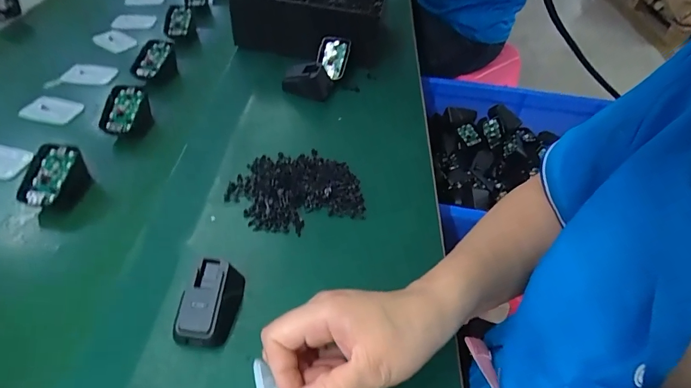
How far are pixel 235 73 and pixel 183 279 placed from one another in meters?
0.37

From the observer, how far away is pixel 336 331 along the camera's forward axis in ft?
0.76

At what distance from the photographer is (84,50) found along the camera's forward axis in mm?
759

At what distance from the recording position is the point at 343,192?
44.2 centimetres

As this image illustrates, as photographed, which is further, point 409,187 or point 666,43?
point 666,43

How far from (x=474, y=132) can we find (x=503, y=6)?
39.0cm

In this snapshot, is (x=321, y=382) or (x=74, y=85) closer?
(x=321, y=382)

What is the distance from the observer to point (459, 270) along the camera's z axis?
28.1cm

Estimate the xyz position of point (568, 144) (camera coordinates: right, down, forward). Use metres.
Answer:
(0.184, -0.041, 0.331)

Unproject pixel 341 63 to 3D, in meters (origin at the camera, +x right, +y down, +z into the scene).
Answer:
(-0.005, -0.195, 0.599)

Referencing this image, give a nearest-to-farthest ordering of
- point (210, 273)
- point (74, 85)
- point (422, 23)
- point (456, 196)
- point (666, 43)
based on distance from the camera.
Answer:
point (210, 273) < point (74, 85) < point (456, 196) < point (422, 23) < point (666, 43)

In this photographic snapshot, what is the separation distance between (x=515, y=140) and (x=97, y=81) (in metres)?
0.74

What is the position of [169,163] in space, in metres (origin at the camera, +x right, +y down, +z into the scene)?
(-0.219, -0.038, 0.500)

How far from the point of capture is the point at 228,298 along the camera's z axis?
32.9cm

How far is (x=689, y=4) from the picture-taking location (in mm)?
2042

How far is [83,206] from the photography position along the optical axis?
1.405 ft

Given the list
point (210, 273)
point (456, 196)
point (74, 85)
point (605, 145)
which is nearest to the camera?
point (605, 145)

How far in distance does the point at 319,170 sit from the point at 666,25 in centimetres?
265.9

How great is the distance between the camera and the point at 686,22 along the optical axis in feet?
7.01

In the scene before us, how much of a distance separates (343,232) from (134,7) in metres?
0.65

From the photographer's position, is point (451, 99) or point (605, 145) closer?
point (605, 145)

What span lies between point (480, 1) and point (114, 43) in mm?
810

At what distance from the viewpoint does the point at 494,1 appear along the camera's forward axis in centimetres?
99.4
